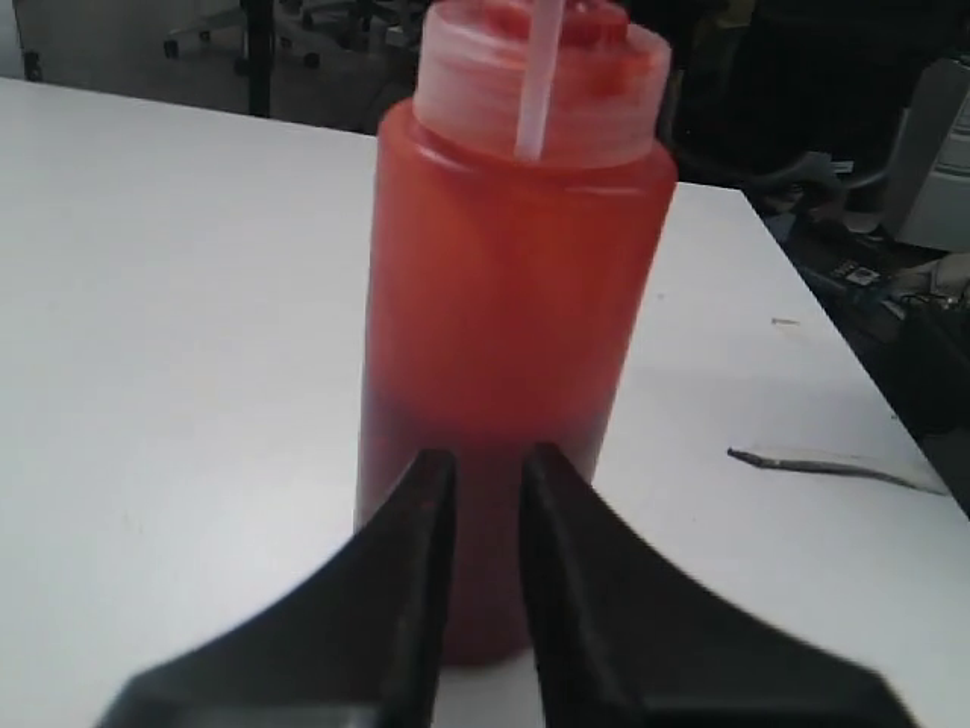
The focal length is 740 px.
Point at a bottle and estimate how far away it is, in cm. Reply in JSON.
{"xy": [516, 290], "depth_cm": 15.3}
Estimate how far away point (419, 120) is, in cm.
15.4
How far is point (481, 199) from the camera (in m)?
0.14
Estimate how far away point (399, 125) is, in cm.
15.8
